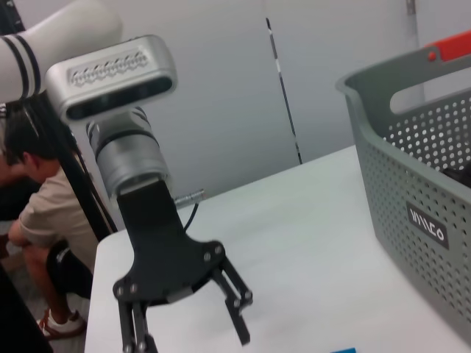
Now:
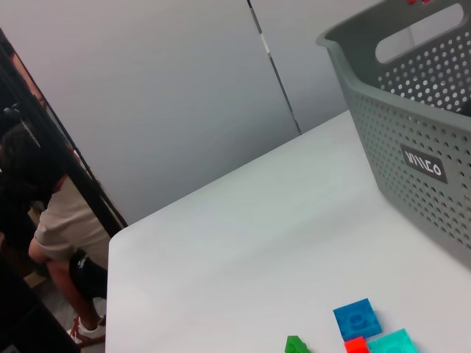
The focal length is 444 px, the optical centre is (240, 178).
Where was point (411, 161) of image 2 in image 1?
[414, 219]
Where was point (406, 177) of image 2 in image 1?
[407, 233]
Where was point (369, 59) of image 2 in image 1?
[384, 108]
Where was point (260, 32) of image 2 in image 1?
[275, 57]
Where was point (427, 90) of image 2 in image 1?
[434, 145]
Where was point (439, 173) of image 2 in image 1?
[442, 238]
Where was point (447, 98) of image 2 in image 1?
[451, 155]
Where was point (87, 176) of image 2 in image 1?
[80, 169]
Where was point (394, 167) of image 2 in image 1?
[396, 220]
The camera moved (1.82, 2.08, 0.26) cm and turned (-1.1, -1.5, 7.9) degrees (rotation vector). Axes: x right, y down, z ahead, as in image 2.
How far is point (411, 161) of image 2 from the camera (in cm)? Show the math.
Same point in image 1: (414, 219)
Lens distortion: small
With the camera's turn undone = (414, 219) rotated by (1.1, 1.5, -7.9) degrees = (431, 186)
Disparity in y = 186 − 161 = 25 px
Pixels from centre = 186 − 178 = 8 px
Depth = (focal length × move down − pixels from centre × move ahead) ÷ disparity = (444 × 2.08 − 8 × 0.26) ÷ 25 = (923.52 − 2.08) ÷ 25 = 921.44 ÷ 25 = 36.9 cm
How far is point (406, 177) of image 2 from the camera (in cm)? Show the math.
Same point in image 1: (407, 233)
Lens distortion: small
With the camera's turn undone = (407, 233) rotated by (1.1, 1.5, -7.9) degrees = (426, 200)
Disparity in y = 200 − 177 = 23 px
Pixels from centre = 200 − 178 = 22 px
Depth = (focal length × move down − pixels from centre × move ahead) ÷ disparity = (444 × 2.08 − 22 × 0.26) ÷ 23 = (923.52 − 5.72) ÷ 23 = 917.8 ÷ 23 = 39.9 cm
